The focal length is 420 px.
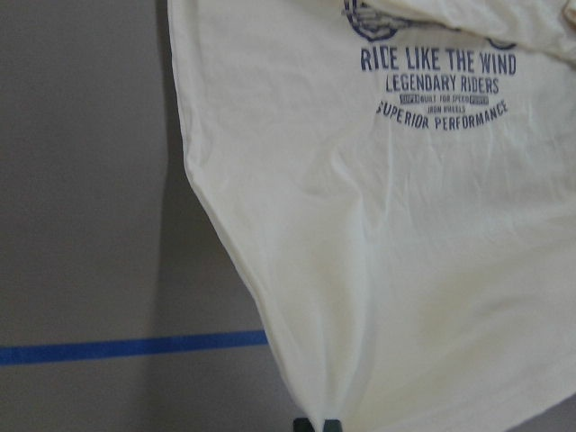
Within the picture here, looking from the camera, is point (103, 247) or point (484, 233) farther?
point (484, 233)

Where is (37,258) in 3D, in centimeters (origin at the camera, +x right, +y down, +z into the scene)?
(-14.3, 2.3, 23.8)

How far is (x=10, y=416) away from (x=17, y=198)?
123 millimetres

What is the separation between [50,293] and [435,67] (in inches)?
12.20

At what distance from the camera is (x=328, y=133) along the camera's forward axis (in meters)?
0.294

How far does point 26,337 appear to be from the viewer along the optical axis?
0.237m

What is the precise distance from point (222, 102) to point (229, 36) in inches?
1.65

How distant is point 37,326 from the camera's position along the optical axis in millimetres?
239

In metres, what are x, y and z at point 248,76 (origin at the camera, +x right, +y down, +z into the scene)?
(-0.026, -0.092, 0.272)

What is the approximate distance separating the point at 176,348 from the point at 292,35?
0.722 ft

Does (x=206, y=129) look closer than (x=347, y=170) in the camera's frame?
Yes

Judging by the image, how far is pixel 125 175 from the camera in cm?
25.3

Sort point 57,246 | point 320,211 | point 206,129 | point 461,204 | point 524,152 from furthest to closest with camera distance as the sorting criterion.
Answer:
point 524,152, point 461,204, point 320,211, point 206,129, point 57,246

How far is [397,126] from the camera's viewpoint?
12.43 inches

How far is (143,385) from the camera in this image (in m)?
0.259

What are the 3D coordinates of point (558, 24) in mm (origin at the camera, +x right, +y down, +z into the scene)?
(241, -173, 371)

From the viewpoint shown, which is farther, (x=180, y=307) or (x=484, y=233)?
(x=484, y=233)

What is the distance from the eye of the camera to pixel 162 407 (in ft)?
0.864

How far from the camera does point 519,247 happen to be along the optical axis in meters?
0.337

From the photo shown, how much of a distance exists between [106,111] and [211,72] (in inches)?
2.68

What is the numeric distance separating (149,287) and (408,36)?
25.8cm

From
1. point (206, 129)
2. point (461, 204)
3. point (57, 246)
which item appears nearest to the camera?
point (57, 246)

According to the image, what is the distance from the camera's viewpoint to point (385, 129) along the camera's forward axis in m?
0.312
